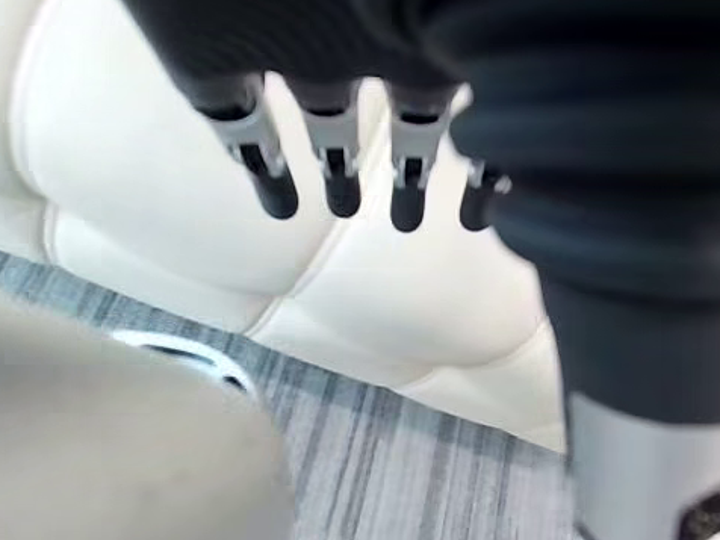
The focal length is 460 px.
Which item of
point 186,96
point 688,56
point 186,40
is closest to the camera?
point 688,56

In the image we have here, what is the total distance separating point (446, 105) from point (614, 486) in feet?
0.297

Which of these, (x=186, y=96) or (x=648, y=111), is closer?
(x=648, y=111)

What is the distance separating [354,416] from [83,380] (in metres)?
0.586

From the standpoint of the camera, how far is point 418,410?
2.312 ft

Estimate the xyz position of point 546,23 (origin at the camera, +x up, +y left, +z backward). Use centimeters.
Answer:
(2.5, -1.9, -4.6)

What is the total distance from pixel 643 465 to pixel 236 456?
4.36 inches

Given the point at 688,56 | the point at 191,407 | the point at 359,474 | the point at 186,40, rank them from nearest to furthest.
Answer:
the point at 688,56
the point at 186,40
the point at 191,407
the point at 359,474

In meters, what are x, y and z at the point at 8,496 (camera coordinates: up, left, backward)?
(-0.045, 0.070, -0.095)

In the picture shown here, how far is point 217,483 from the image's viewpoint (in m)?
0.124

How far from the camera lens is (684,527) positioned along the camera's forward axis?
0.059 metres

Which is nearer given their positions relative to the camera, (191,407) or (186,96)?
(186,96)

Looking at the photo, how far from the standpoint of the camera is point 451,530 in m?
0.663

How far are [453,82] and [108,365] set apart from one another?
0.106m

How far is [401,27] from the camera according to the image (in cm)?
5.8

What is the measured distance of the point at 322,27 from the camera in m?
0.064

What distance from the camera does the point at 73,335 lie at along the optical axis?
0.396ft

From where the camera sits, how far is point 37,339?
11.4 centimetres

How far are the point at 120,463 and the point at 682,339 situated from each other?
4.61 inches

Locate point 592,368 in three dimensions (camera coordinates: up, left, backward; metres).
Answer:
(-0.013, -0.030, -0.056)

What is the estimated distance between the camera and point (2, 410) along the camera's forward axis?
0.101 metres

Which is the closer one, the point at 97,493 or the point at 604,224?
the point at 604,224

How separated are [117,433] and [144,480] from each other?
13mm
